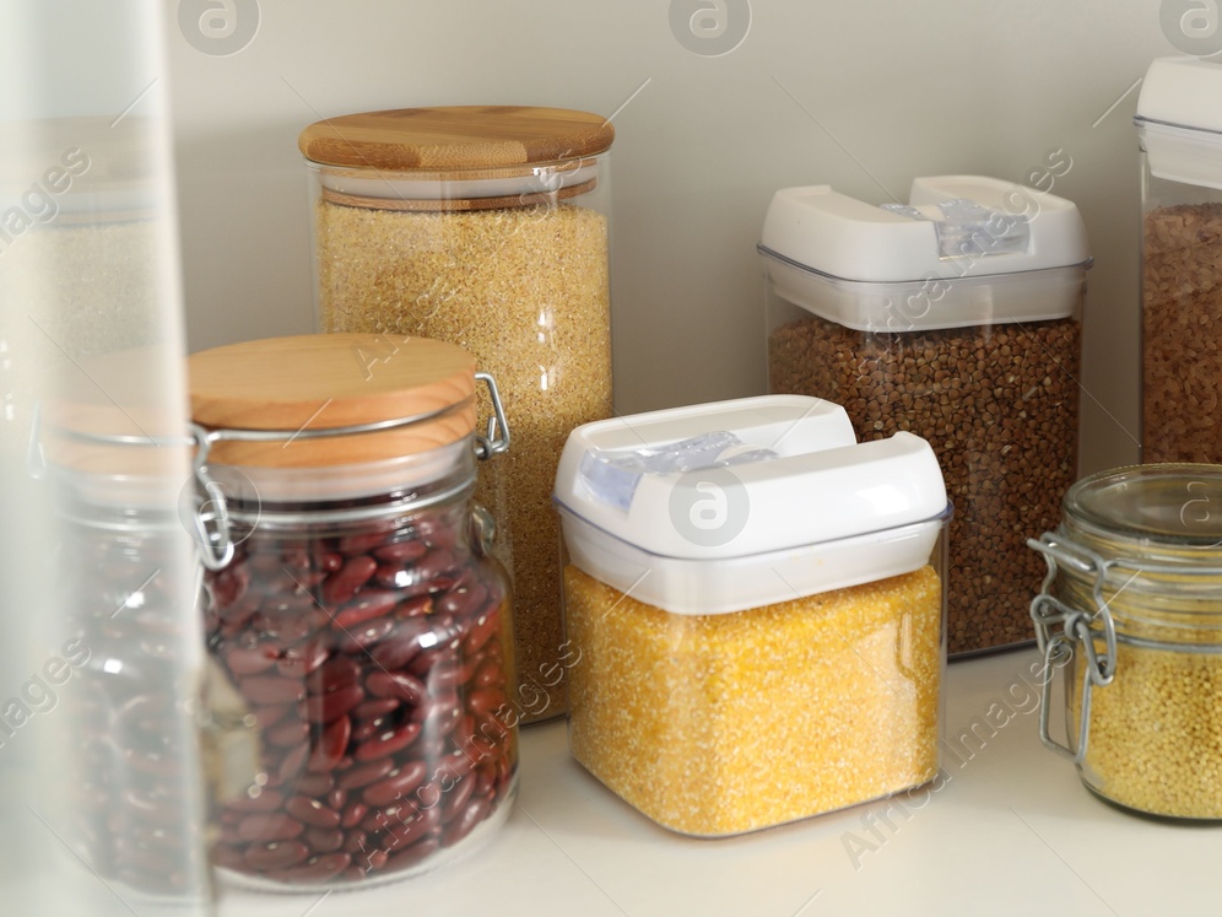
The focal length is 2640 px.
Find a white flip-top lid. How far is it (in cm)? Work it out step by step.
Position in the image: (746, 501)
Opposite edges: (553, 501), (946, 501)
Apparent size = 946 - 553 = 393 px
Physical size ≈ 10.7 cm
Distance = focal length · physical size / apparent size = 2640 · 10.7 / 393 = 71.9 cm
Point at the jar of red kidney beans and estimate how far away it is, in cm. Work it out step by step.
Position in the image: (353, 605)
Opposite edges: (334, 338), (373, 880)
Apparent size = √((373 - 334)² + (880 - 338)²) = 543 px
Physical size ≈ 14.0 cm
Distance = focal length · physical size / apparent size = 2640 · 14.0 / 543 = 68.1 cm
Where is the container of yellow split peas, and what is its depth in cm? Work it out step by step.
Position in the image: (752, 611)
Opposite edges: (729, 403), (776, 824)
Apparent size = √((776 - 729)² + (824 - 403)²) = 424 px
Physical size ≈ 11.5 cm
Distance = focal length · physical size / apparent size = 2640 · 11.5 / 424 = 71.6 cm
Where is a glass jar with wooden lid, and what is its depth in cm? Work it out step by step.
Position in the image: (484, 289)
Opposite edges: (436, 112), (560, 707)
Apparent size = √((560 - 436)² + (707 - 112)²) = 608 px
Physical size ≈ 17.3 cm
Distance = focal length · physical size / apparent size = 2640 · 17.3 / 608 = 75.1 cm
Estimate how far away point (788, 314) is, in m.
0.836
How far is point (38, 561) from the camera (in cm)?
59.8
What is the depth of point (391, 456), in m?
0.679
